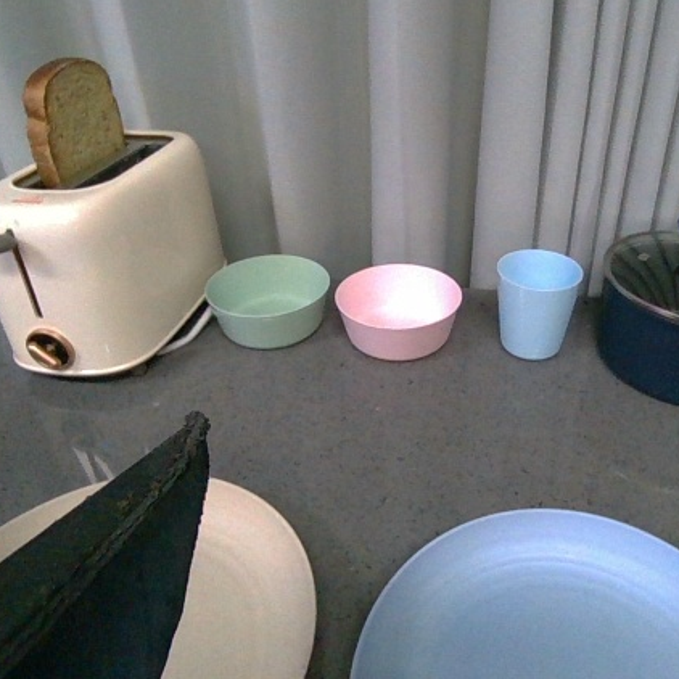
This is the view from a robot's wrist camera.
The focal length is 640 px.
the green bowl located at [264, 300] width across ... 10.8 centimeters
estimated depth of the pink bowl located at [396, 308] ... 63.3 centimeters
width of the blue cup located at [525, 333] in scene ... 6.3 centimeters
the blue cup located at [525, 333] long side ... 10.1 centimeters
